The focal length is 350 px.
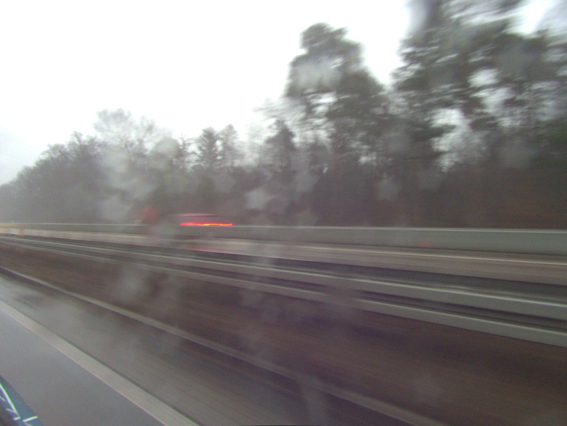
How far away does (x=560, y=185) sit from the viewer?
21.9 m

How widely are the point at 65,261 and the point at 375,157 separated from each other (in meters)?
35.9

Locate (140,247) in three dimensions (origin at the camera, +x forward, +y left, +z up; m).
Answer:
(8.34, 3.38, -0.79)

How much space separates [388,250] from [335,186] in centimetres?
3225

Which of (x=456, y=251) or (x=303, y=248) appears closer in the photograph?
(x=456, y=251)

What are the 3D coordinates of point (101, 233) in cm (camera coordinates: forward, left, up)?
(817, 421, -46)

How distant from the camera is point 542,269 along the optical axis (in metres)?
2.98

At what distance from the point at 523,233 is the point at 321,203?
6.30 ft

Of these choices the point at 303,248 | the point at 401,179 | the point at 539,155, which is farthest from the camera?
the point at 401,179

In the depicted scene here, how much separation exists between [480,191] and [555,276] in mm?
28481

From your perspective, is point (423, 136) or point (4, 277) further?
point (423, 136)

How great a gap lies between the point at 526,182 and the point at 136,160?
2597 inches

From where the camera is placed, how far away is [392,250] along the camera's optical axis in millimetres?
3552

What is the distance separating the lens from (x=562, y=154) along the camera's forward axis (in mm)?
21629

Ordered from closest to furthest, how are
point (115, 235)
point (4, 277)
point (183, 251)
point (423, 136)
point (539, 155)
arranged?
point (183, 251) < point (115, 235) < point (4, 277) < point (539, 155) < point (423, 136)

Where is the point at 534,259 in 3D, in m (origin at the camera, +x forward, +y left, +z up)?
(2.92, -2.07, -0.37)

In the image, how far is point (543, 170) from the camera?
2289 centimetres

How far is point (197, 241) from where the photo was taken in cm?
543

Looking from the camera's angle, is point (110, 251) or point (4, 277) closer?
point (110, 251)

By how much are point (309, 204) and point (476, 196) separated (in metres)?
27.4

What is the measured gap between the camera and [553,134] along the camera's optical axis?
21175mm

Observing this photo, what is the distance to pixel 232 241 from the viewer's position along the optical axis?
16.7 feet

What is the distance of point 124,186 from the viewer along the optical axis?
70453mm
